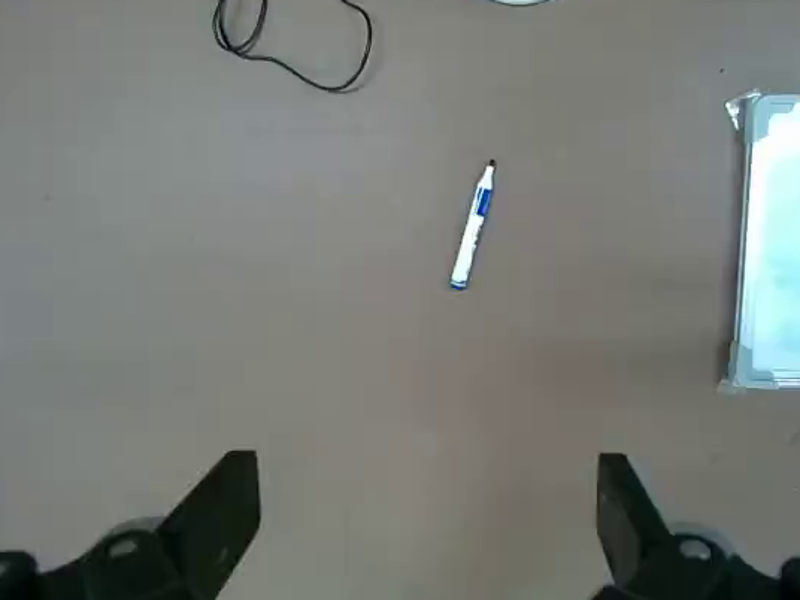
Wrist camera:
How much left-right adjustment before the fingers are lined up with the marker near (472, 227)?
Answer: right 1.1 centimetres
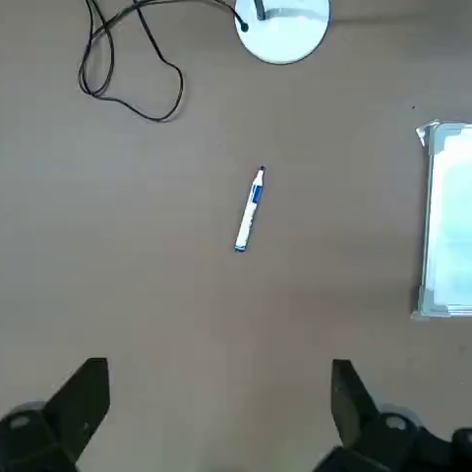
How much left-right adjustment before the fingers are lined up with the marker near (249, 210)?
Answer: right 1.1 centimetres
